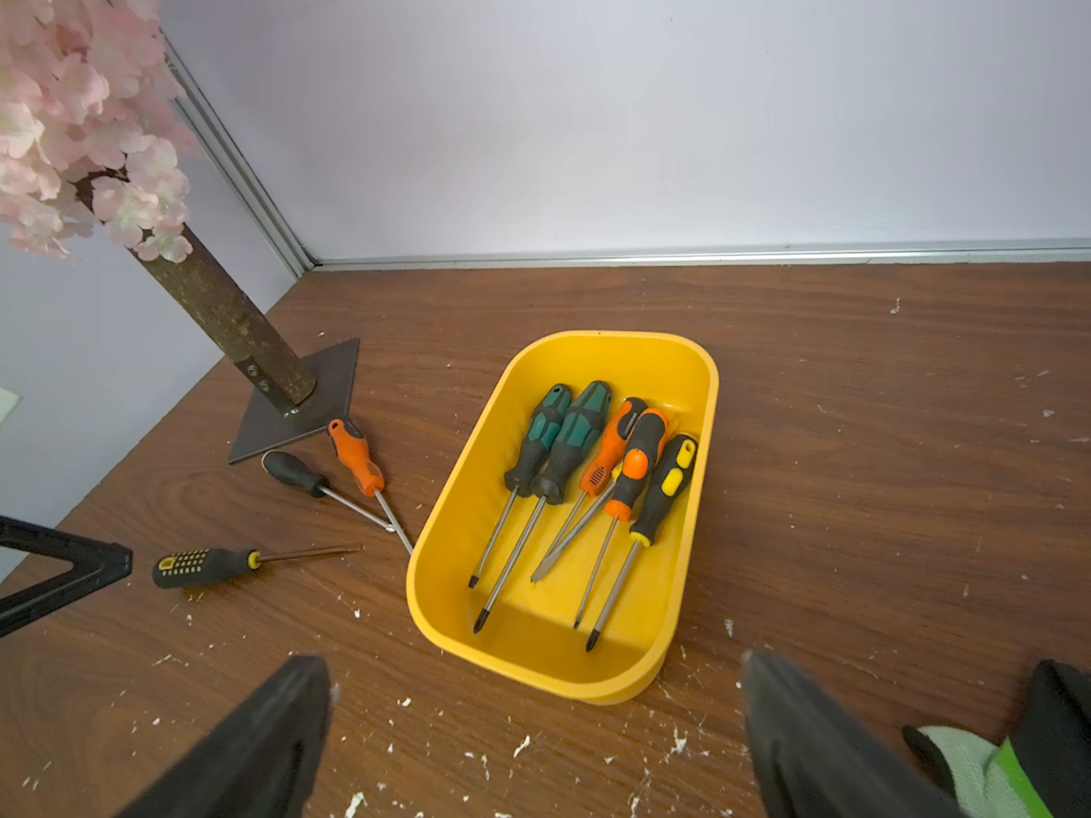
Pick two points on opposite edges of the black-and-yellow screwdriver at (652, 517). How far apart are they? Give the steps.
Physical span ≈ 15.6 cm
Opposite edges: (587, 651), (691, 437)
Span in the image = sqrt((691 - 587)^2 + (651 - 437)^2) = 238 px
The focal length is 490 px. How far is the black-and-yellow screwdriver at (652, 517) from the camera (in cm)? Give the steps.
Distance from the camera = focal length * physical span / span in the image = 490 * 15.6 / 238 = 32.1 cm
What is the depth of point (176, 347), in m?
0.704
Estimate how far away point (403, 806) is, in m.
0.289
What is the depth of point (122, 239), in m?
0.378
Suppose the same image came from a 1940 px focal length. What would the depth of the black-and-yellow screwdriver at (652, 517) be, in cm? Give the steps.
Distance from the camera = focal length * physical span / span in the image = 1940 * 15.6 / 238 = 127.2 cm
